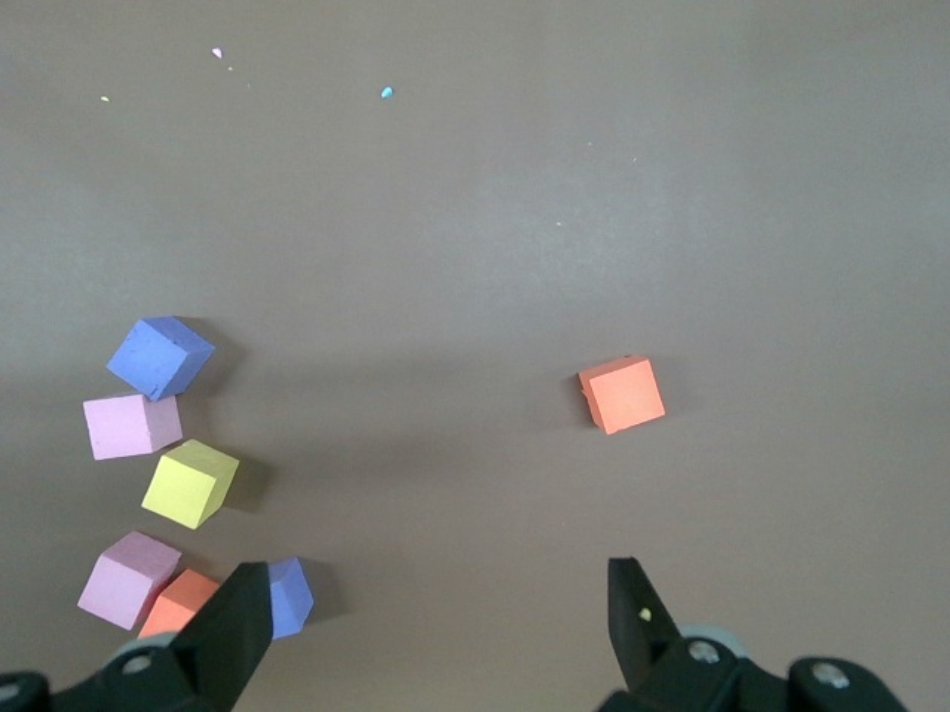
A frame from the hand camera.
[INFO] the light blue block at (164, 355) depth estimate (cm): 55.8
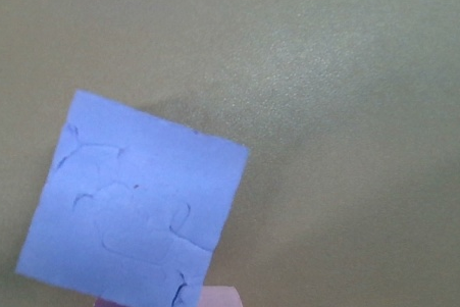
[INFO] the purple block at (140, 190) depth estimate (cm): 12.8
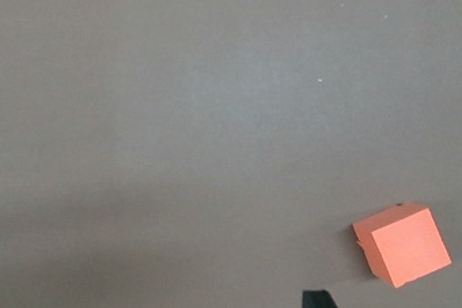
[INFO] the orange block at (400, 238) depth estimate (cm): 50.7
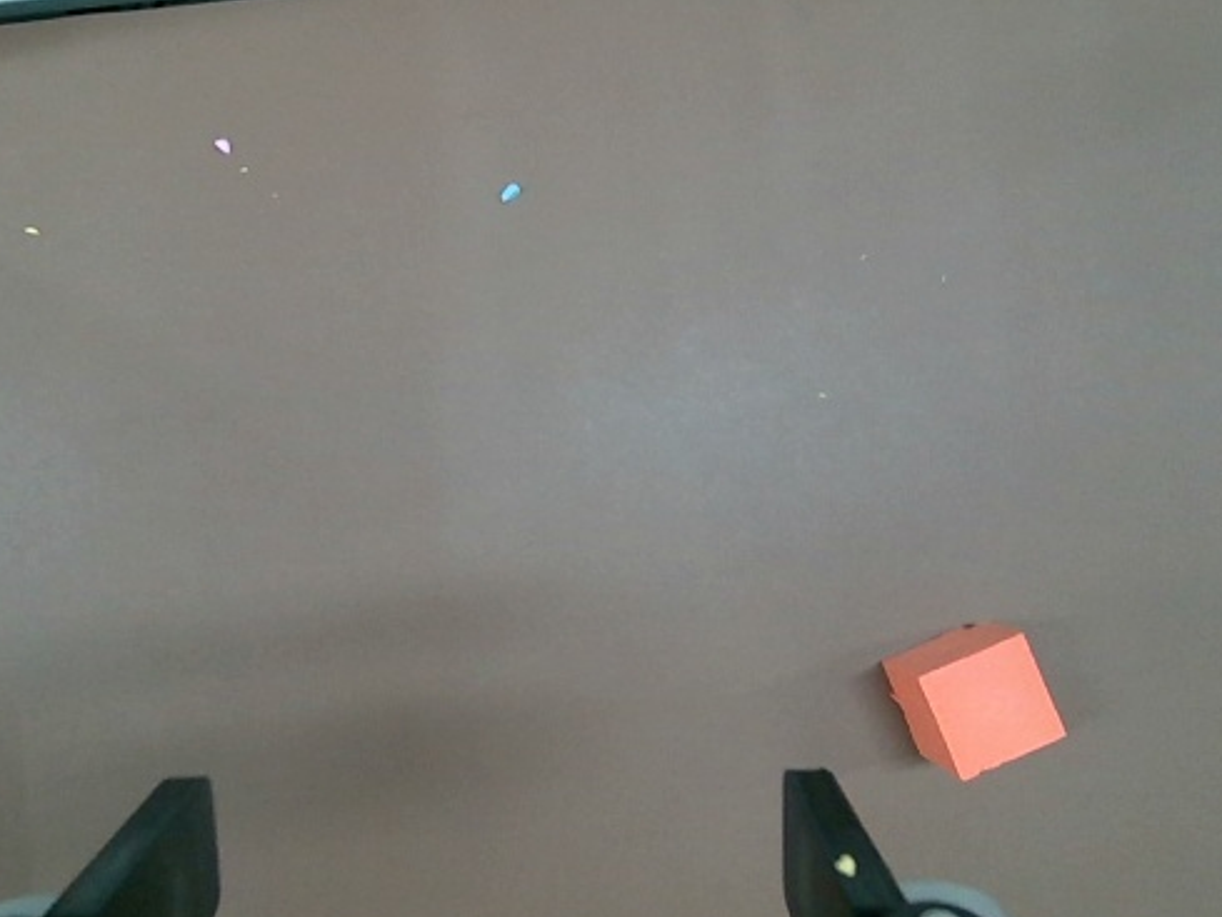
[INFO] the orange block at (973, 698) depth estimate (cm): 50.3
